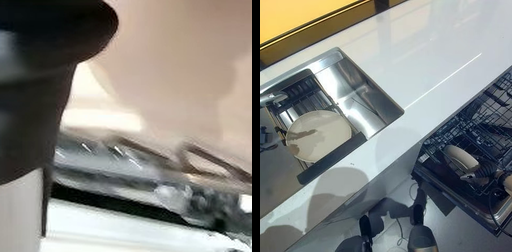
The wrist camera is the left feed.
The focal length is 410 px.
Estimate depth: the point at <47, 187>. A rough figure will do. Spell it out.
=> nine centimetres
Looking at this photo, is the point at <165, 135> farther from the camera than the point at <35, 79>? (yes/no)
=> yes
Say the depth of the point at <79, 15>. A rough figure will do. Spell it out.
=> six centimetres
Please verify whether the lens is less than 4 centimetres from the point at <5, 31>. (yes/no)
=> no
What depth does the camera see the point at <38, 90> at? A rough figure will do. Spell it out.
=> seven centimetres
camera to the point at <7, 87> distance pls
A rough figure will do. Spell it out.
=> six centimetres
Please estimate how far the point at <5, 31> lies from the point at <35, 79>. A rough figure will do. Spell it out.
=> one centimetre
